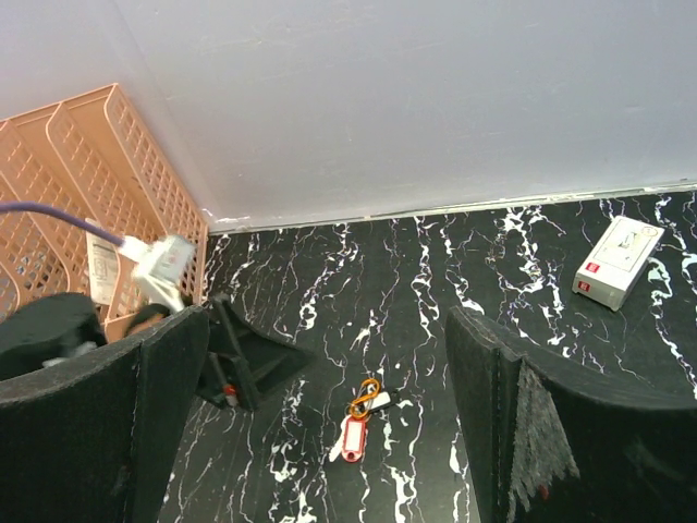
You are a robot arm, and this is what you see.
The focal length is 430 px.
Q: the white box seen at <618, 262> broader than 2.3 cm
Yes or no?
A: Yes
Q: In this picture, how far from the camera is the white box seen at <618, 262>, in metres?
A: 0.487
